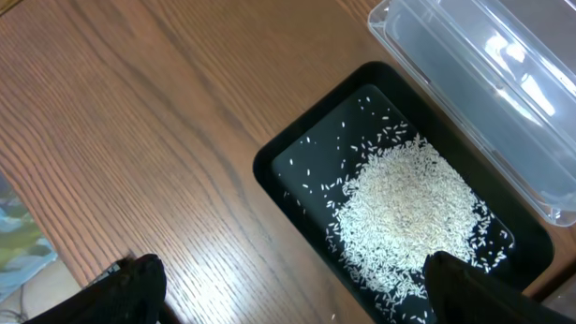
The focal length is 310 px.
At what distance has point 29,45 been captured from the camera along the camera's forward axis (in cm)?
38.5

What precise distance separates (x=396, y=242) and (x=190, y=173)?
244 mm

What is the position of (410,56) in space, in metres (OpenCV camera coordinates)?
(0.145, -0.125, 0.356)

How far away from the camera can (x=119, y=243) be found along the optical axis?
0.345 metres

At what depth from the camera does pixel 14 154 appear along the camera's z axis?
0.365 m

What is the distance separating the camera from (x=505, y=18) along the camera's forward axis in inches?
13.86

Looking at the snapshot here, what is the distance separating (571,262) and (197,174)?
0.427 metres

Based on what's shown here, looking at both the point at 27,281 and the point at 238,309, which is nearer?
the point at 238,309

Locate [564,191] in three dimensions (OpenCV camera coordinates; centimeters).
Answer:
(28.3, 3.0, 30.4)

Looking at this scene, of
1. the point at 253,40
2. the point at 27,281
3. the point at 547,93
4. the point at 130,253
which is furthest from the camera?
the point at 27,281

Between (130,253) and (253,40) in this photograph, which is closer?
(130,253)

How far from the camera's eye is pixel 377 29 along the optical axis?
368mm

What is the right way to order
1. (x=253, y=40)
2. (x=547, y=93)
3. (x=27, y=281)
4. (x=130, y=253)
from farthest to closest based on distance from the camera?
1. (x=27, y=281)
2. (x=253, y=40)
3. (x=130, y=253)
4. (x=547, y=93)

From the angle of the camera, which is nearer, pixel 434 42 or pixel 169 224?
pixel 434 42

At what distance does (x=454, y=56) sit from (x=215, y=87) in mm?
261

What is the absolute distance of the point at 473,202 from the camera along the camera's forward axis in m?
0.334

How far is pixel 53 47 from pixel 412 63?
0.445m

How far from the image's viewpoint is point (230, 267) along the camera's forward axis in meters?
0.337

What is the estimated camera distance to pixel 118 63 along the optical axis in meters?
0.376

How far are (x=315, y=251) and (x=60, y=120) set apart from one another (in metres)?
0.342

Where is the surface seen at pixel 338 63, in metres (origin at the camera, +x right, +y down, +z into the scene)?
(0.061, -0.119, 0.365)

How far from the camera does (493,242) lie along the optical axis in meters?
0.328

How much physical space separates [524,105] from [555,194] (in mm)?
125
